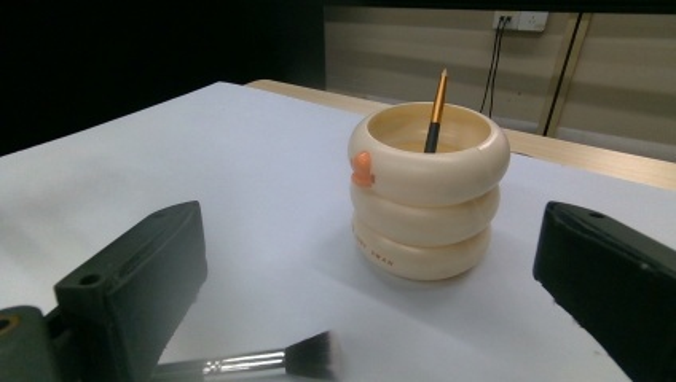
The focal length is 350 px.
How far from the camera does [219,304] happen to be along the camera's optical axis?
9.28 inches

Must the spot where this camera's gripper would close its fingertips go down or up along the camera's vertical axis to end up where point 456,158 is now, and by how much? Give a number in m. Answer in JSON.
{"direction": "up", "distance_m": 0.026}

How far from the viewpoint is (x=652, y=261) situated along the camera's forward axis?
0.06 meters

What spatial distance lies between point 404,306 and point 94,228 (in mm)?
283

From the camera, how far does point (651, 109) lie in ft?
3.72

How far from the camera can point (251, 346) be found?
20.9cm

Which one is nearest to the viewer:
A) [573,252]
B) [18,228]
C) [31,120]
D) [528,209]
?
[573,252]

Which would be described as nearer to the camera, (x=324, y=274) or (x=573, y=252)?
(x=573, y=252)

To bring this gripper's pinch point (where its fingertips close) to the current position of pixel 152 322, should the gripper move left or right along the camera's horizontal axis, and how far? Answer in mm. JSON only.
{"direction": "left", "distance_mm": 43}

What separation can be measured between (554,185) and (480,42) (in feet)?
3.96

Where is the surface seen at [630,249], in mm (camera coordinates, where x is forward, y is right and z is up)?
(61, 52, -10)

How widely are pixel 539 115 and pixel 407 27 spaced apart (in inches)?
25.51

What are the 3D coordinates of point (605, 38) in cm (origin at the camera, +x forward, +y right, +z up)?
(112.5, 88.0, 49.9)

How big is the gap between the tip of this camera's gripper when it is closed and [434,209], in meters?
0.10

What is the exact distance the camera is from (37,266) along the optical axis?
0.28 meters

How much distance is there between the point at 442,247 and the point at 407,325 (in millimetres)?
53

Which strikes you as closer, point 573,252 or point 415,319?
point 573,252

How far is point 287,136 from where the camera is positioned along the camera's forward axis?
17.58 inches

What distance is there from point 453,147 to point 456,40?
132.4 cm

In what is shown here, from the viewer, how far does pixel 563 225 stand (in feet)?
0.24

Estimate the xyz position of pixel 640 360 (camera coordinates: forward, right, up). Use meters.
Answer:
(0.061, 0.054, -0.030)

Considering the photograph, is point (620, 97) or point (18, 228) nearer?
point (18, 228)

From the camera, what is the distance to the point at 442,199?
194 mm

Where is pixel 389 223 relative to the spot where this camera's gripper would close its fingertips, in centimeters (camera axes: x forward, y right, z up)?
(10.4, 2.4, -1.2)

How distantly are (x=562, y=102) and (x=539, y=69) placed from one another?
153 mm

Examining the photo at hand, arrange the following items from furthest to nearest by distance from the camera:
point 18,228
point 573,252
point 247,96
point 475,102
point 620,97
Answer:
point 475,102 → point 620,97 → point 247,96 → point 18,228 → point 573,252

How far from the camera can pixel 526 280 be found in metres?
0.23
